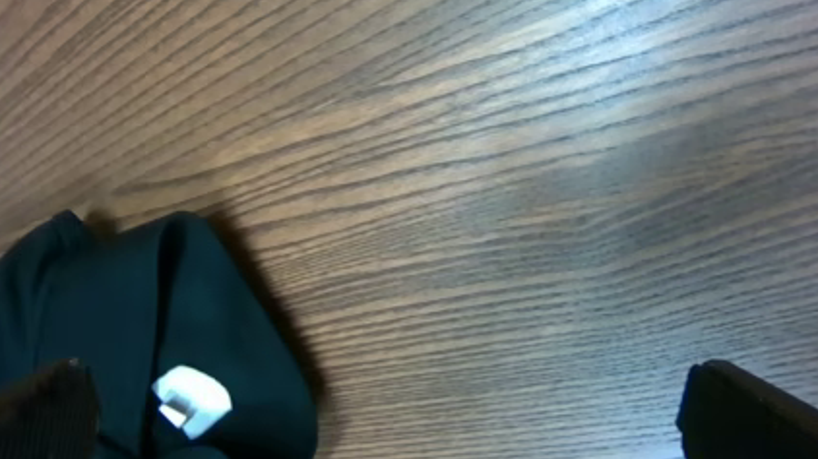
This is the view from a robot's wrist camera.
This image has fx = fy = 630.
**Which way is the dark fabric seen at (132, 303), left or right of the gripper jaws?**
left

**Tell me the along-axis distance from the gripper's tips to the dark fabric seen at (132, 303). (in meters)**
about 0.146 m

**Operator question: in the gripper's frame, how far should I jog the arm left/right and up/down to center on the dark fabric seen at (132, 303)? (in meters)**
0.110 m left; 0.095 m down

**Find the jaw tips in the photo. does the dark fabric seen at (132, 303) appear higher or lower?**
higher

